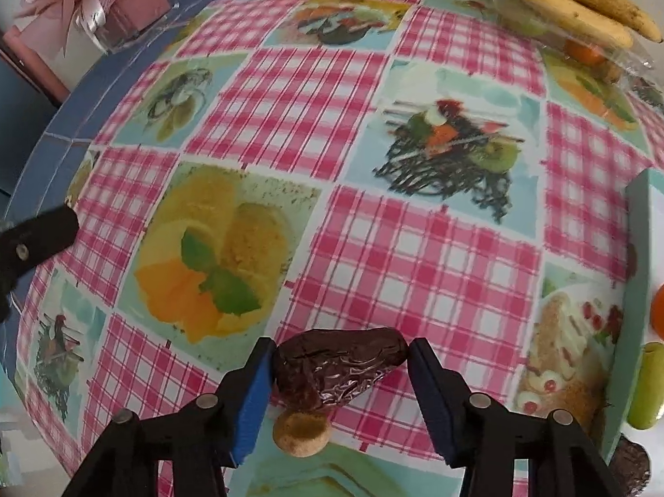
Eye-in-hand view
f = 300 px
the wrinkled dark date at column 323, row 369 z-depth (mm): 104
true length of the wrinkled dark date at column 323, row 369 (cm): 5
